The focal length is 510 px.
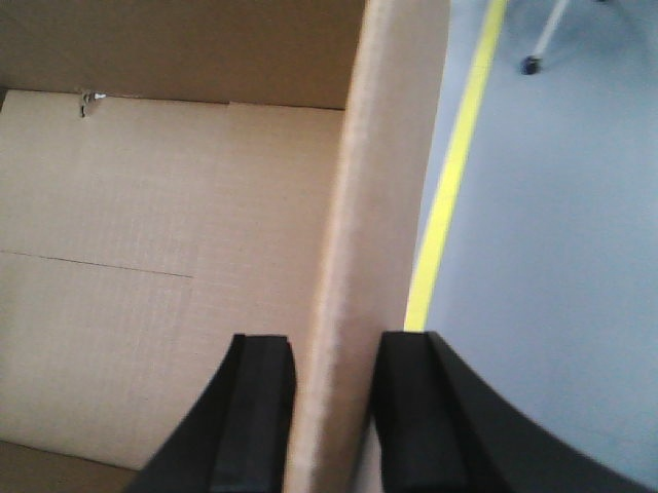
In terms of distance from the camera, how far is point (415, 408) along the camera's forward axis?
88mm

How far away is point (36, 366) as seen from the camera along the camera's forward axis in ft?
1.127

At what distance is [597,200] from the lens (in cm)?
133.4

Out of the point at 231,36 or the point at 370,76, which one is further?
the point at 231,36

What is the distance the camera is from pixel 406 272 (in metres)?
0.203

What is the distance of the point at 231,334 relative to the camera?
0.314m

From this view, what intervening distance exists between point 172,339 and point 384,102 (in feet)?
0.894

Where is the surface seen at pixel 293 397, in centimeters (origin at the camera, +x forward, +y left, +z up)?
(9.8, 0.7, -3.3)

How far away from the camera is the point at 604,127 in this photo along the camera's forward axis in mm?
1392

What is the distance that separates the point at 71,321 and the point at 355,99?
30.5 centimetres

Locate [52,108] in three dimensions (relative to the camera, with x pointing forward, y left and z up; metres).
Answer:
(0.380, 0.203, 0.088)

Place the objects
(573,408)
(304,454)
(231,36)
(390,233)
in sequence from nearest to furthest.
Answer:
(304,454) → (390,233) → (231,36) → (573,408)

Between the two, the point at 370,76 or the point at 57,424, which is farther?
the point at 57,424

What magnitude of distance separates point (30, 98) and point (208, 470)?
398 millimetres

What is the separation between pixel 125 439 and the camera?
0.326m

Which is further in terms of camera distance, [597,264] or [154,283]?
[597,264]

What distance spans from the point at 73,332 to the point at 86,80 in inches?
6.30

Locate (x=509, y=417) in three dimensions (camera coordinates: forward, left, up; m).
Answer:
(0.079, -0.027, -0.029)

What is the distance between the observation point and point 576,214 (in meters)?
1.315

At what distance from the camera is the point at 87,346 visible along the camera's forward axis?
0.329m

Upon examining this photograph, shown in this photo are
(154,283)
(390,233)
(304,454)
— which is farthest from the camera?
(154,283)

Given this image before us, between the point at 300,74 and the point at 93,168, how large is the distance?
0.585ft

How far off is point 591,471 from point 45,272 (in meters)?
0.371
